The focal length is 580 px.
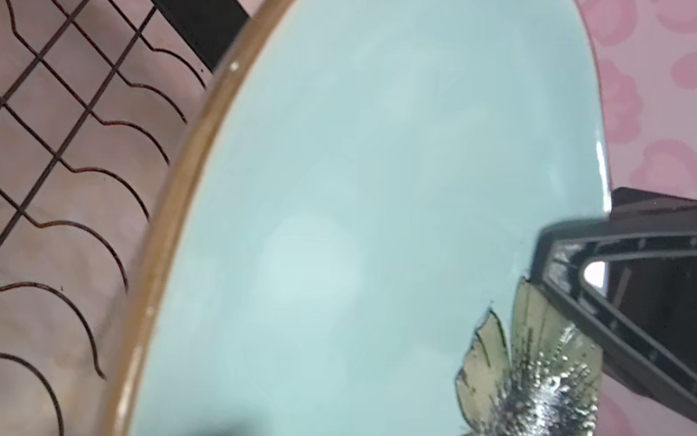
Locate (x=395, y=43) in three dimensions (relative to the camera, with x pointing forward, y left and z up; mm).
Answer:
(112, -8, 30)

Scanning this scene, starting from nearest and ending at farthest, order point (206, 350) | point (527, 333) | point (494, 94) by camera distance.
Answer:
point (206, 350)
point (494, 94)
point (527, 333)

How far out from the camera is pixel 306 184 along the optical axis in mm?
103

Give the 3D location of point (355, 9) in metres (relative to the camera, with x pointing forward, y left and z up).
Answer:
(0.096, 0.000, 0.032)

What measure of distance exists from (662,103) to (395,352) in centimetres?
64.7

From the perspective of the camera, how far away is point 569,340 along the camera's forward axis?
0.708 ft

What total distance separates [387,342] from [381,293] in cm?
1.3

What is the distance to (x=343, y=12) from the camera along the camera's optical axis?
93 millimetres

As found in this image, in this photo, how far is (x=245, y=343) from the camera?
100mm

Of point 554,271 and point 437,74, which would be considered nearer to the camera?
point 437,74

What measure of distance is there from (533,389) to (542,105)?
0.082 metres

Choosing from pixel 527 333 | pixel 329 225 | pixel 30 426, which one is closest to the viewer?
pixel 329 225

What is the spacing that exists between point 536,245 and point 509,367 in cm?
3.5

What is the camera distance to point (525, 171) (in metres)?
0.188

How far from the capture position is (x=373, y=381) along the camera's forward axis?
5.67 inches

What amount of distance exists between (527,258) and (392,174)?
0.268ft

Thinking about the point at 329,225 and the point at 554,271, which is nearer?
the point at 329,225

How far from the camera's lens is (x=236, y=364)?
0.099 m

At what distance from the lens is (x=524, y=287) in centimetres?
19.7

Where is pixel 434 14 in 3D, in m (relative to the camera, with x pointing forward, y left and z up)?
(0.119, -0.016, 0.037)

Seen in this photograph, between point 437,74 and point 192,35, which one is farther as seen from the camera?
point 192,35

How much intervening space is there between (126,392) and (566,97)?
0.158m

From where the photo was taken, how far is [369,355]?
14.1 cm
